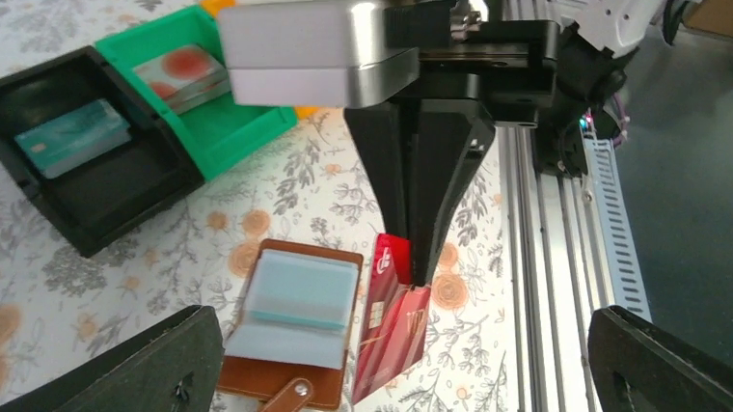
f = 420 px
<question>How much must you move, and which ways, to put your fingers on the card holder at 268,380?</question>
<answer>4.1 inches to the left / 8.0 inches down / 5.9 inches forward</answer>
<question>Tell the distance of the fingers tips to the red-and-pale card.</question>
<answer>2.8 inches</answer>
